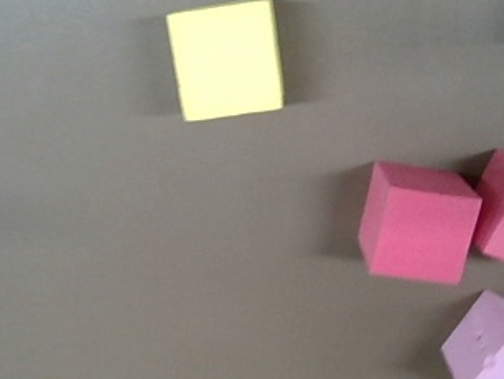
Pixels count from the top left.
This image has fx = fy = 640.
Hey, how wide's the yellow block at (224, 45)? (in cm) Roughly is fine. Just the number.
6
